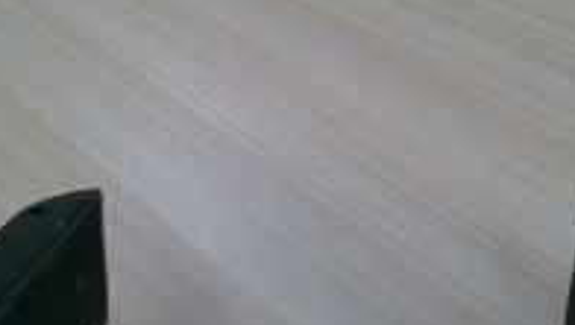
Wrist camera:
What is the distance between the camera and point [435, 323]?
about 12.8 cm

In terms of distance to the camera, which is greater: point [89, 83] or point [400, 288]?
point [89, 83]

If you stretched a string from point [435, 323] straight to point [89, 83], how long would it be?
about 10.9 cm

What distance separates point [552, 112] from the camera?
about 16.4 cm

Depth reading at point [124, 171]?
about 15.3 cm

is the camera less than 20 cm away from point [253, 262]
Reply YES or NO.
YES

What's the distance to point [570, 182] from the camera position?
about 15.0 cm

